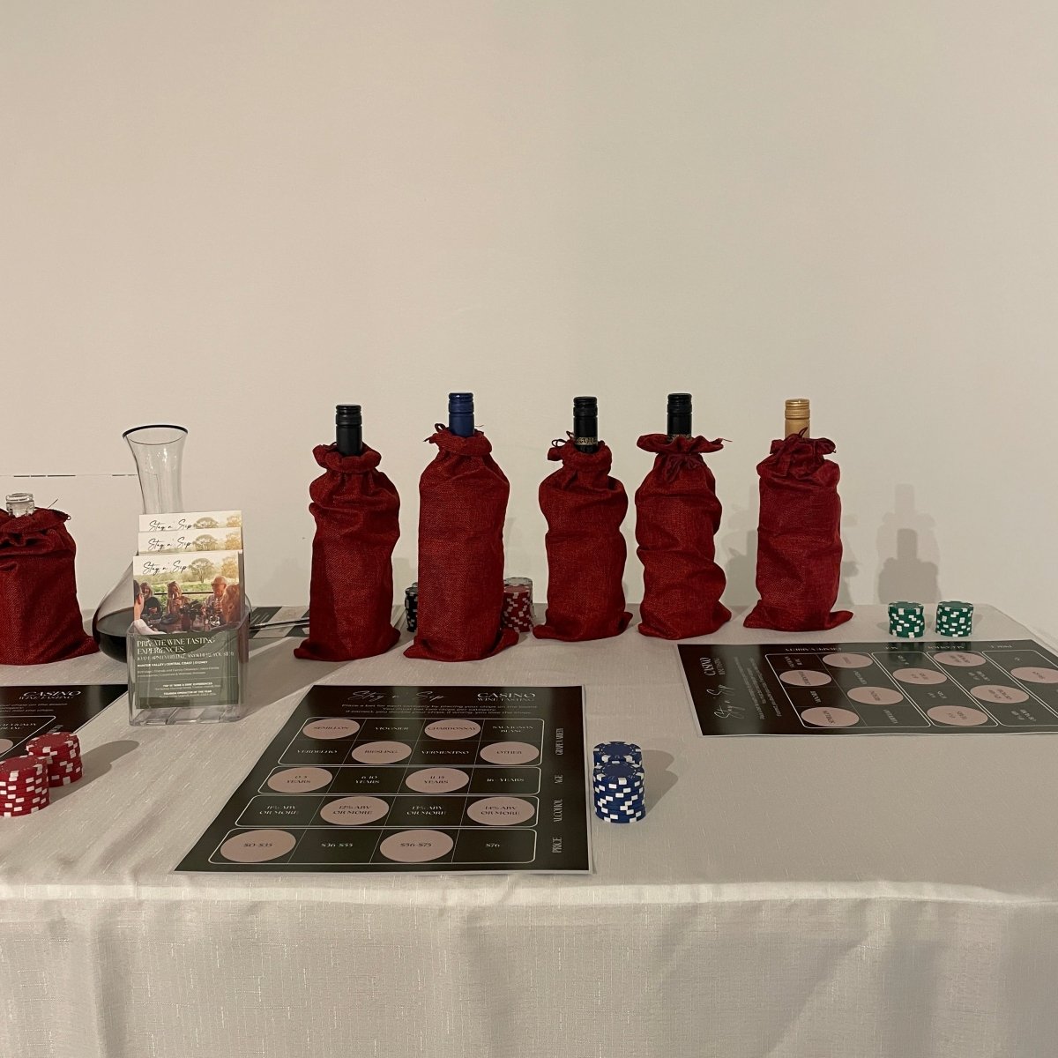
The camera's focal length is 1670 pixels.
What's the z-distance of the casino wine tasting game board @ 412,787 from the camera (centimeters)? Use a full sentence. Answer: Measured from the camera, the casino wine tasting game board @ 412,787 is 142.4 cm away.
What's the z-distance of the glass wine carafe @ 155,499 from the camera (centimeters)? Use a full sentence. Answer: Measured from the camera, the glass wine carafe @ 155,499 is 172.0 cm away.
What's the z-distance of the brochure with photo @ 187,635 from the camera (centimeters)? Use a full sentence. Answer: Measured from the camera, the brochure with photo @ 187,635 is 155.7 cm away.
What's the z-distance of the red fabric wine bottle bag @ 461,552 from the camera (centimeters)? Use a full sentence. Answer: Measured from the camera, the red fabric wine bottle bag @ 461,552 is 173.2 cm away.
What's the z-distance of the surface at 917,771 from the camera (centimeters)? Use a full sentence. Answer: Measured from the camera, the surface at 917,771 is 144.7 cm away.
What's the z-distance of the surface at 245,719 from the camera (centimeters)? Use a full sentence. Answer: Measured from the camera, the surface at 245,719 is 158.3 cm away.
